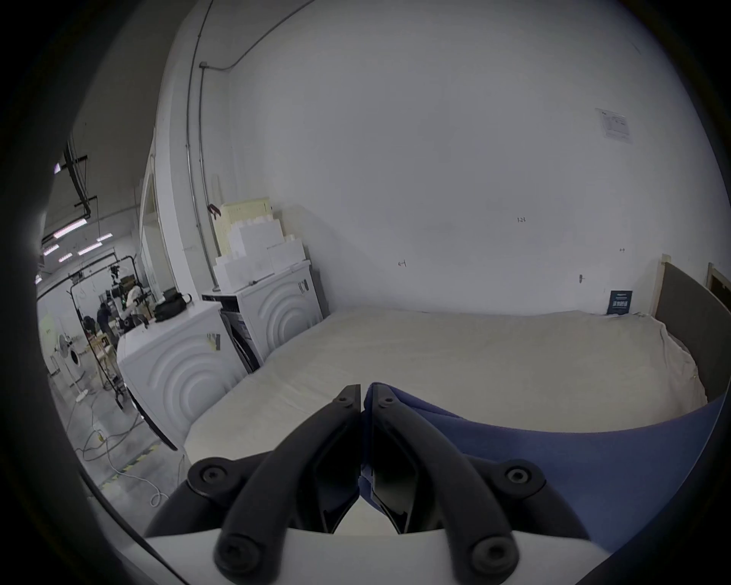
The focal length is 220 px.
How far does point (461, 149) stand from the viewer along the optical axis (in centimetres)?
79.9

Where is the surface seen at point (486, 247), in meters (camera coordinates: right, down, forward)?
(0.581, -0.222, 0.928)

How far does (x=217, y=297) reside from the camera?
1017 mm

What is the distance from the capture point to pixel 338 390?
69.8 cm

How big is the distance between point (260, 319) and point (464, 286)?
108.4cm

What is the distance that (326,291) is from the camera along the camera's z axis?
5.133 feet

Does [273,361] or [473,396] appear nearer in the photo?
[473,396]

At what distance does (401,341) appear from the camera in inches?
36.03

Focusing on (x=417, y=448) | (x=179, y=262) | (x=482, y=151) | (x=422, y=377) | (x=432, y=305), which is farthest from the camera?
(x=179, y=262)

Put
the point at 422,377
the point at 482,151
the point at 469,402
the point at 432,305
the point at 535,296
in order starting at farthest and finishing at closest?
the point at 432,305 > the point at 535,296 > the point at 482,151 > the point at 422,377 > the point at 469,402

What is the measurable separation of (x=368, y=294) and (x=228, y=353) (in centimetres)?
89.0

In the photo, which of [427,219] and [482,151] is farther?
[427,219]

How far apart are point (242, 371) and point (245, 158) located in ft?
5.714

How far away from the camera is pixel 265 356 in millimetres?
1050

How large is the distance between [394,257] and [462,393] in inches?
32.14

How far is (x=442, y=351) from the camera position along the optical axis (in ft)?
2.589

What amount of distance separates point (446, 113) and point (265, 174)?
136.8 centimetres

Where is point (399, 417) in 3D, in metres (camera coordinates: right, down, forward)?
(0.013, 0.050, 0.076)

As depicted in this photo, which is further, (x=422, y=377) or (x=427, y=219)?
(x=427, y=219)

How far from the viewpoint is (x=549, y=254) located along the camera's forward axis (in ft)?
2.531

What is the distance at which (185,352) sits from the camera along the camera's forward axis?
677mm

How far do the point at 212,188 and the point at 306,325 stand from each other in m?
1.485

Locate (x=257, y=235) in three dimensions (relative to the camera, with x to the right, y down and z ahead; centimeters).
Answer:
(-60.5, -32.1, 107.9)
